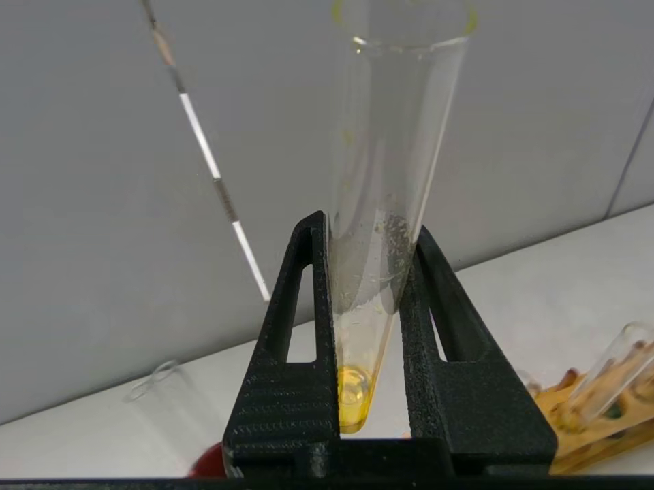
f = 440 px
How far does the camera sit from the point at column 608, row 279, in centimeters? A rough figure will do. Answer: Around 46 centimeters.
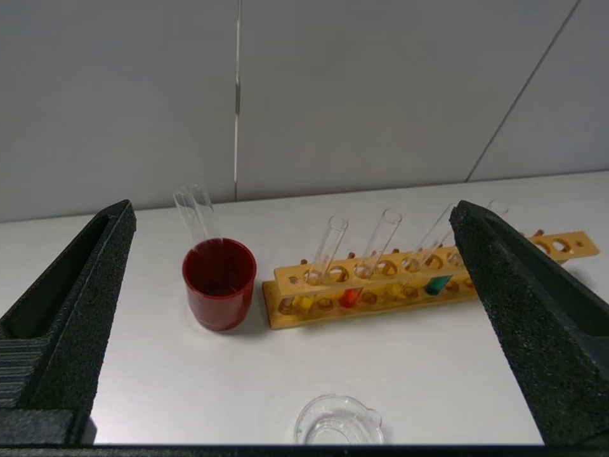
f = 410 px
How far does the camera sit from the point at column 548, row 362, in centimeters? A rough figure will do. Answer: Around 8 centimeters.
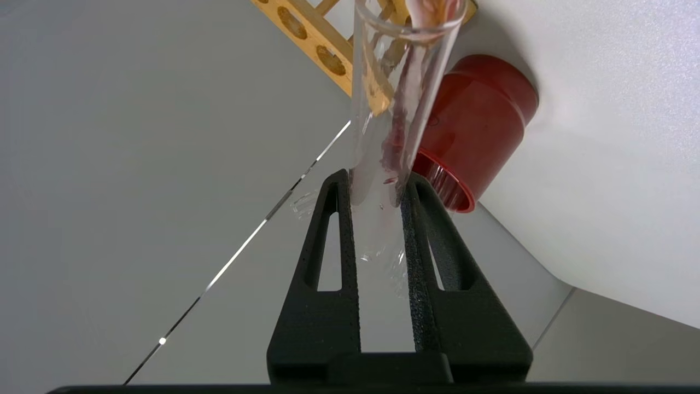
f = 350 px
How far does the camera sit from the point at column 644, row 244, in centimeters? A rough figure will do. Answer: Around 30 centimeters.
